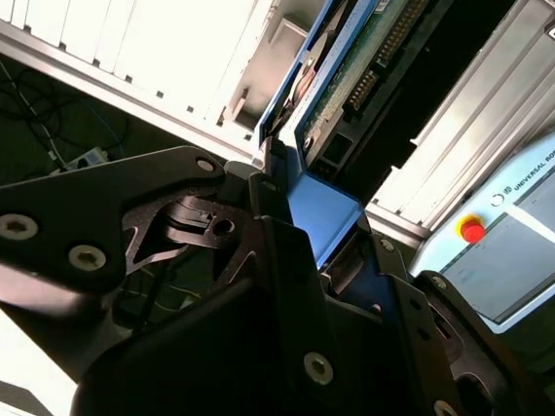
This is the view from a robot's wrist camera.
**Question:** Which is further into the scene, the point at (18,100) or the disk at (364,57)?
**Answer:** My answer is the point at (18,100).

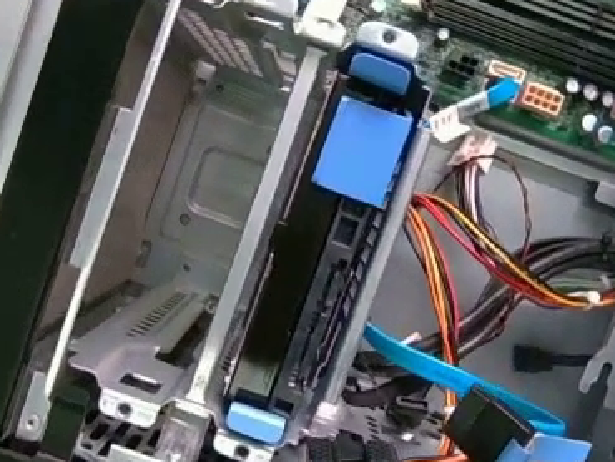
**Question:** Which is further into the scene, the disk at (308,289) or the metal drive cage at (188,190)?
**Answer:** My answer is the metal drive cage.

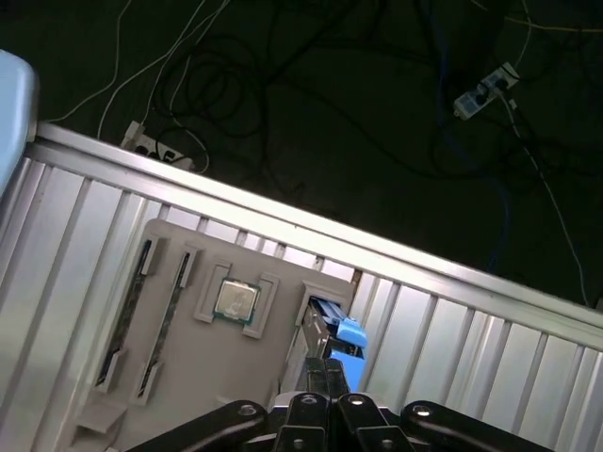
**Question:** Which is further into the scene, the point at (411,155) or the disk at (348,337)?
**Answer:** My answer is the point at (411,155).

